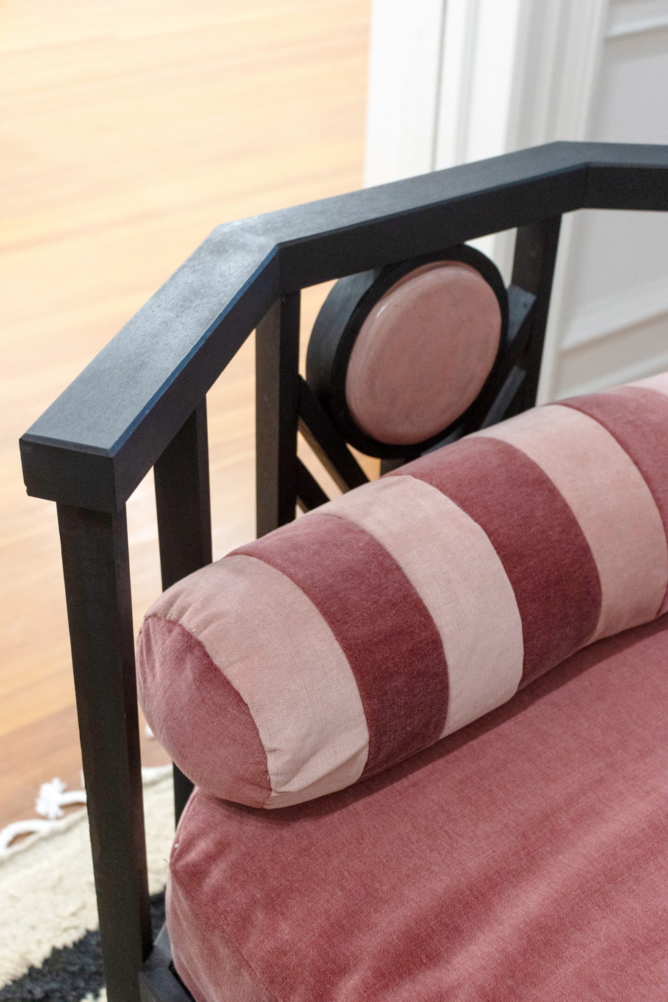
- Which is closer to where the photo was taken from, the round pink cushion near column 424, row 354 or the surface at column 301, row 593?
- the surface at column 301, row 593
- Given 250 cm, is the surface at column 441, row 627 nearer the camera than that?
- yep
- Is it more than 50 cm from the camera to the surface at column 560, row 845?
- yep
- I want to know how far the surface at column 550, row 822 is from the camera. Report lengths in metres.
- 1.085 m
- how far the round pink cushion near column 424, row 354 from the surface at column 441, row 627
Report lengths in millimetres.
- 298 mm
